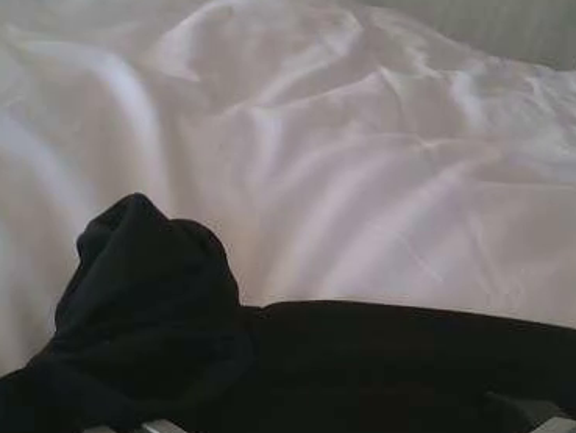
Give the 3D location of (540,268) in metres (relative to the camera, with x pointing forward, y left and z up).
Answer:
(0.322, -0.135, -0.028)

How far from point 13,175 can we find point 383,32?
0.898m

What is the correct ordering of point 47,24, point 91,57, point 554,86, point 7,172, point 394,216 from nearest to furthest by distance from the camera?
point 7,172, point 394,216, point 91,57, point 47,24, point 554,86

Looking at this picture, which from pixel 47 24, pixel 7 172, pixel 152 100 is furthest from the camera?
pixel 47 24

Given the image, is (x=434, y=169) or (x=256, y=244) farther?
(x=434, y=169)

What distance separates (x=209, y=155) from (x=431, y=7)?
337.9 cm

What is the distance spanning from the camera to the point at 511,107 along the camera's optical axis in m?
0.692

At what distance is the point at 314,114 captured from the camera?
1.414 ft

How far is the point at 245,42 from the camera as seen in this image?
0.625m

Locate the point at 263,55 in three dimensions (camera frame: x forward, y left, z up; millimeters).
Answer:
(607, 24, 153)

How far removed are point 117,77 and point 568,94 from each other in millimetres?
1049

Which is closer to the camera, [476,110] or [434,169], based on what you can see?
[434,169]

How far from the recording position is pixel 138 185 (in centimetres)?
27.4

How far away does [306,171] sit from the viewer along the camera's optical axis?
0.343m

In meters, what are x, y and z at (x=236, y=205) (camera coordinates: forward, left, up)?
(0.287, 0.024, 0.005)

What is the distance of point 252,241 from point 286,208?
3.7cm

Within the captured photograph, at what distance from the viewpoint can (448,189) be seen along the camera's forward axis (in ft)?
1.171

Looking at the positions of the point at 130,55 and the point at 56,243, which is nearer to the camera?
the point at 56,243

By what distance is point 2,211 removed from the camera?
22.8 centimetres

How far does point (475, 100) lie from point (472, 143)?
19.6 centimetres

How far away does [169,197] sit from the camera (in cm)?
27.3

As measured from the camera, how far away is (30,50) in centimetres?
38.2

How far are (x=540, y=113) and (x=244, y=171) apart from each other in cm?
52.8
